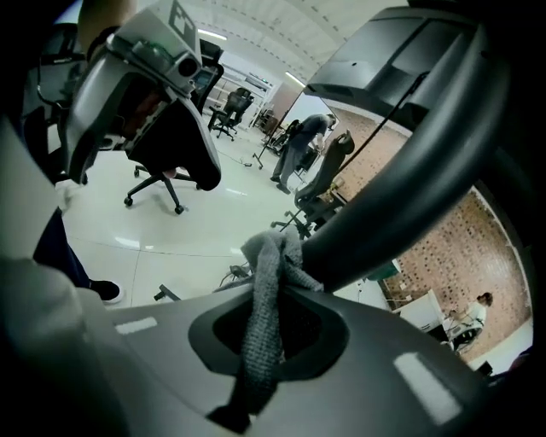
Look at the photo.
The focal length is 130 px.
distance camera the grey cloth at <271, 281>
Answer in centimetres. Return JSON.
Answer: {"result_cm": 9.5}
With the point at <194, 197> as zero, what's the depth of the point at <220, 131>? Answer in centimetres. Return JSON.
Answer: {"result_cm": 145.2}
Please report the distance between the lens and the point at <281, 176>. Answer in centimetres. Return JSON.
Answer: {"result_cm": 214.6}
Which is closer: the point at <275, 298>, the point at <167, 280>? Return JSON.
Answer: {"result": "point at <275, 298>"}
Does the gap between the lens and the point at <199, 249> exceed 100 cm? Return JSON.
Answer: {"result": false}
